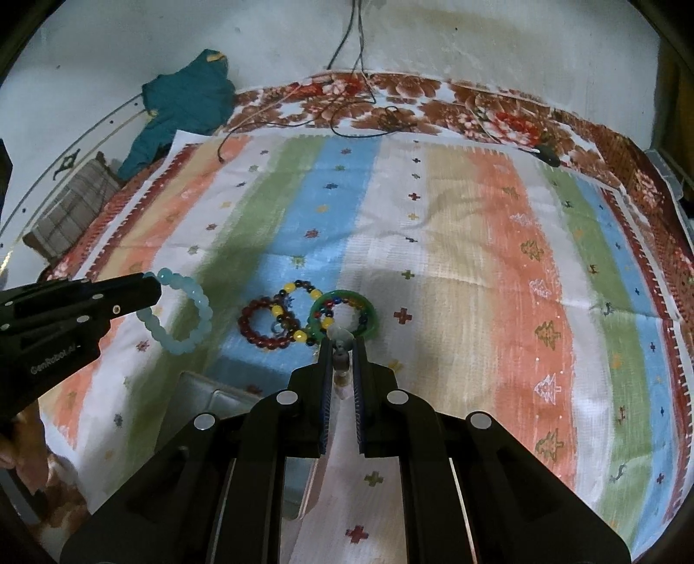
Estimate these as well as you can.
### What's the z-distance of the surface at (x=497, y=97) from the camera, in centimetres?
about 57.0cm

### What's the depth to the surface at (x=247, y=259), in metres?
about 0.356m

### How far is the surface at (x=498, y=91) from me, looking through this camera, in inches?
about 23.0in

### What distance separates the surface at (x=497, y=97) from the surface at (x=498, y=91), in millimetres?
about 54mm

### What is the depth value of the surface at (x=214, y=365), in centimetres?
about 26.9cm

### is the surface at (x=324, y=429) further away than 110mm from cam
nope

